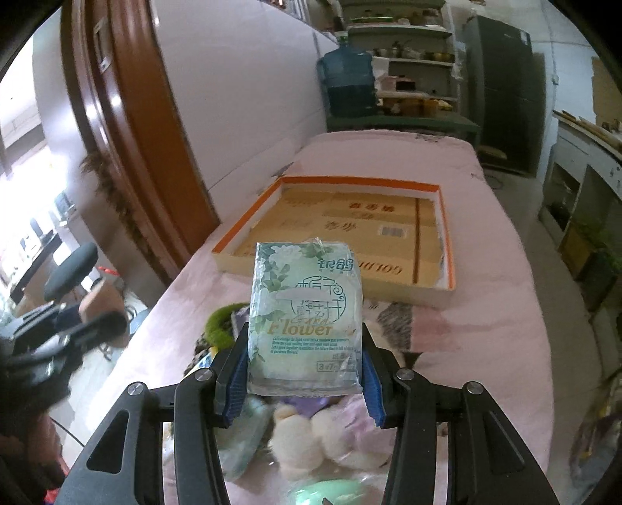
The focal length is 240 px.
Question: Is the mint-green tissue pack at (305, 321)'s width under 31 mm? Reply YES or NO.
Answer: NO

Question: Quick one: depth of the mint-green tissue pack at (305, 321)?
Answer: 10.1 cm

